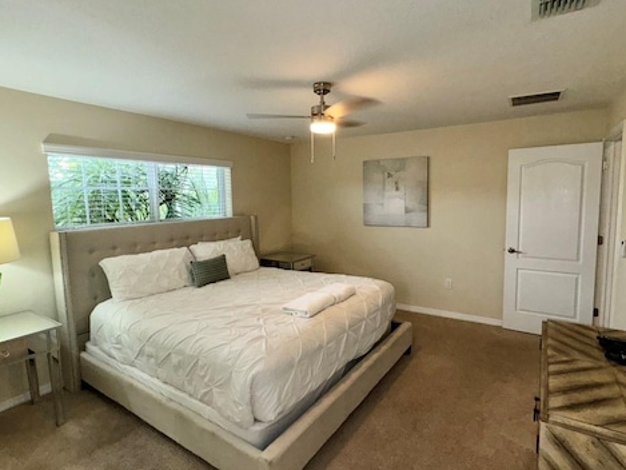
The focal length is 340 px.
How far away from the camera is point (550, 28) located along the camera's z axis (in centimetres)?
162

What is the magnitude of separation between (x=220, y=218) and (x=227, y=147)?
2.88ft

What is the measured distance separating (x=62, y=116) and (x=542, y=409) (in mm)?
3628

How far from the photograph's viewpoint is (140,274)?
2919 millimetres

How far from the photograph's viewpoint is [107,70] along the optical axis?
2166 mm

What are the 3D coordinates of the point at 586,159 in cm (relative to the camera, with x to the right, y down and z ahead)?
(263, -73, 317)

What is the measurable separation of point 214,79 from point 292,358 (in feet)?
6.15

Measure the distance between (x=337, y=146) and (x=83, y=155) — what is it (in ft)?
9.66

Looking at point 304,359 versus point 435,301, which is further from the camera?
point 435,301

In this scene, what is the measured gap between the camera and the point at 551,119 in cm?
341

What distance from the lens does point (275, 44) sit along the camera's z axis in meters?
1.79

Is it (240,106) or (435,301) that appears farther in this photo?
(435,301)

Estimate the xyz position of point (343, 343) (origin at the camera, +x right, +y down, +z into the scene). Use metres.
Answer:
(0.21, 0.73, 2.28)

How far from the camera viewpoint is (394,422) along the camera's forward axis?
90.7 inches

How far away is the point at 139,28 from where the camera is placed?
164 cm

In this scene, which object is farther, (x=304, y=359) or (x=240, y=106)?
(x=240, y=106)

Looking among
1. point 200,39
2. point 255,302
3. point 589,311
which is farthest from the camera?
point 589,311

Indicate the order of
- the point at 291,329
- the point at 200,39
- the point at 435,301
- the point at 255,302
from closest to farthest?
the point at 200,39
the point at 291,329
the point at 255,302
the point at 435,301

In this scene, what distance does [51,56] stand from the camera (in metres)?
1.96

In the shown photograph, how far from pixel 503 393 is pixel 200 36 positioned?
3139 mm

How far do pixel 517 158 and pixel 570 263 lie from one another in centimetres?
119

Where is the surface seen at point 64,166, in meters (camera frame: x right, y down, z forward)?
(-2.05, -0.57, 2.88)

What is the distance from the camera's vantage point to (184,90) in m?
2.56
